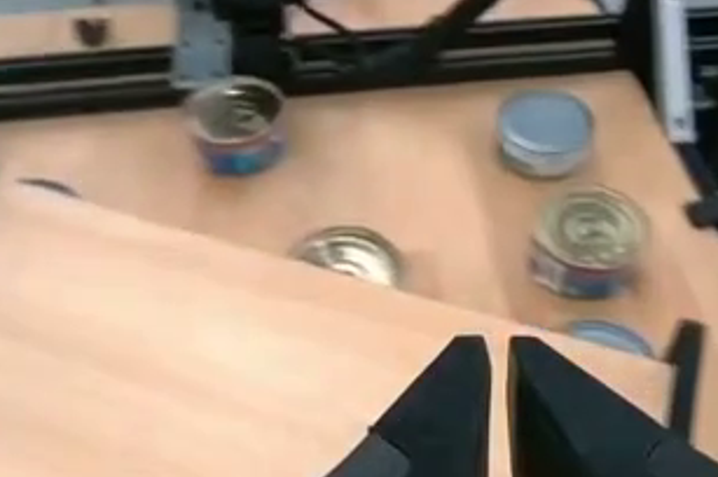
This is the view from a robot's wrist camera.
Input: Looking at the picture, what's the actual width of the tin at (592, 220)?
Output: 3.0 inches
